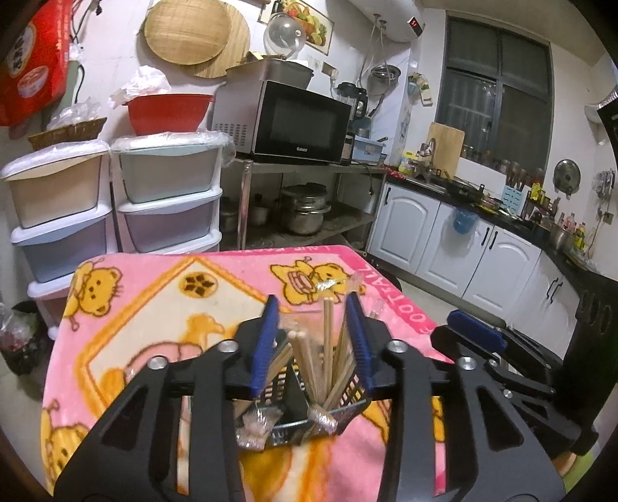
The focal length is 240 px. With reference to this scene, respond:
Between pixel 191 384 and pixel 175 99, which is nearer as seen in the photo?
pixel 191 384

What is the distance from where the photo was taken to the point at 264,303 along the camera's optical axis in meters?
0.468

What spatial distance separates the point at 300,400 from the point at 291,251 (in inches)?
19.84

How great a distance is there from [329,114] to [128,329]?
0.908 m

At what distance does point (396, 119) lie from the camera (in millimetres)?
1648

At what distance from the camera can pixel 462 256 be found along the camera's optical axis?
1376 mm

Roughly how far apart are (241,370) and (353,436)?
0.291 metres

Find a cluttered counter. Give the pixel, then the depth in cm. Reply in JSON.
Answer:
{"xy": [482, 201], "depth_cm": 128.7}

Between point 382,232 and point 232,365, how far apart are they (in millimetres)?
1753

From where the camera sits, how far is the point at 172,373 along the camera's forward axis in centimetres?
6.5

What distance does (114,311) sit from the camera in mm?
336

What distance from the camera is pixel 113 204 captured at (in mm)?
498

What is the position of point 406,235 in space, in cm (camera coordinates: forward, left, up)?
(161.0, -70.2, 7.5)

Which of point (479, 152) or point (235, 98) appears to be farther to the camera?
point (479, 152)

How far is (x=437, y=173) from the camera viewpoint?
1703 mm

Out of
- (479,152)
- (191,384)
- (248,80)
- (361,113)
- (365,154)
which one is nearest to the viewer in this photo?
(191,384)

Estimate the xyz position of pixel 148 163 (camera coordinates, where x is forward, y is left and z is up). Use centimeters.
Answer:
(47.6, 40.3, 20.7)

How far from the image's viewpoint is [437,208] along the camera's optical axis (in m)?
1.409
